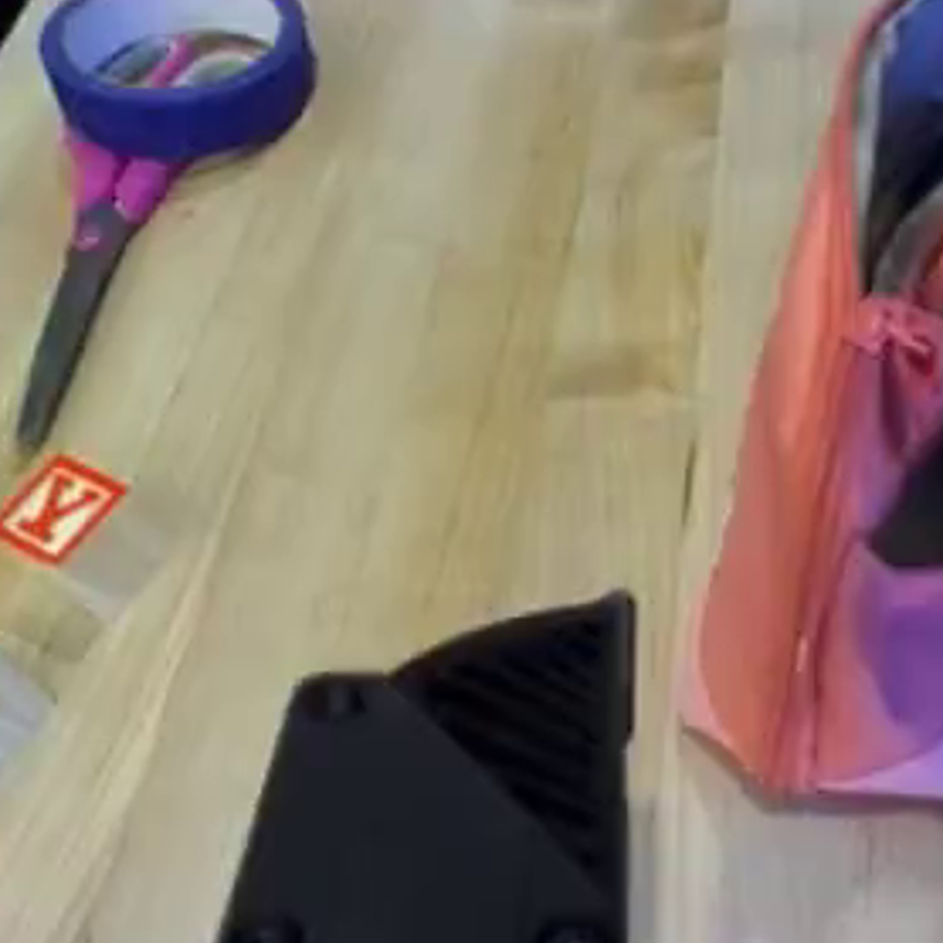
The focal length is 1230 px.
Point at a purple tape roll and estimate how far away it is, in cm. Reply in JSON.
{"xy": [174, 123], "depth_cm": 44.9}
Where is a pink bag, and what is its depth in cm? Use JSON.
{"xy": [863, 663], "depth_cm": 25.6}
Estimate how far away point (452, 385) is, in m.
0.390
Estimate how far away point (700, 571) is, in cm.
34.0
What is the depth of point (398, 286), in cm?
42.0
